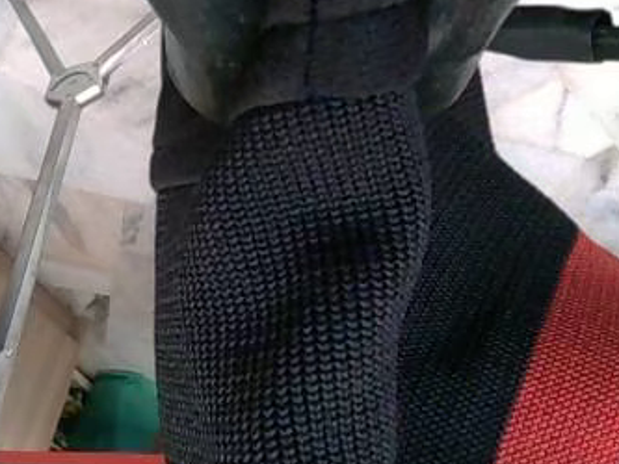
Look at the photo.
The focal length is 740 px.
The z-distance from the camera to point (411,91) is 67 mm.
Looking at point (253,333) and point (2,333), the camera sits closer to point (253,333).
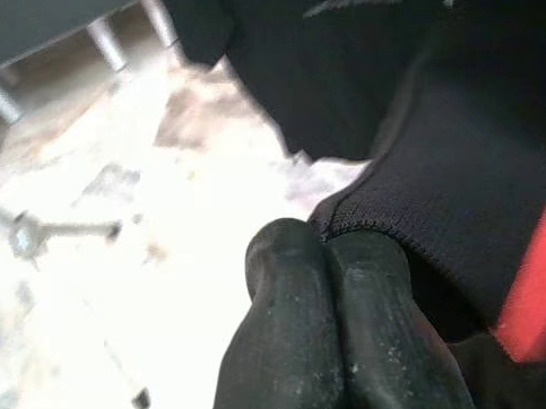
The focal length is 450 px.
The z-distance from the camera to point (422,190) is 109 mm.
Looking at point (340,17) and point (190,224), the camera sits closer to point (340,17).
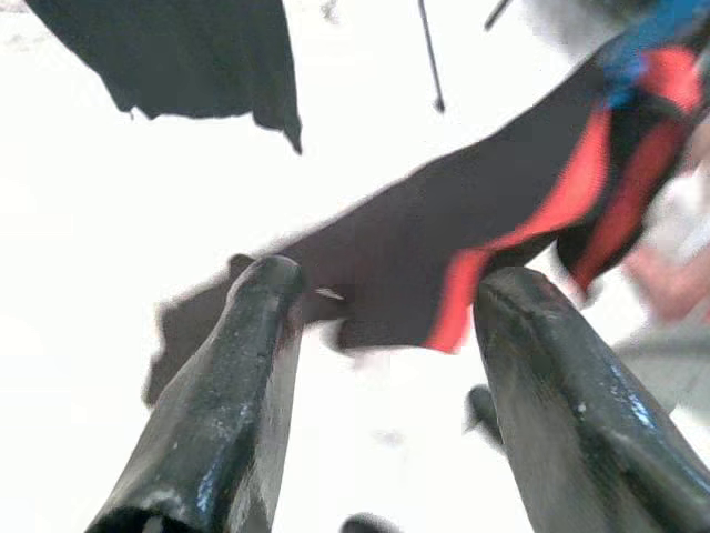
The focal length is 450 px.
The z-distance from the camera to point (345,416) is 755 mm.
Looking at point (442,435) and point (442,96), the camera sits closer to point (442,435).
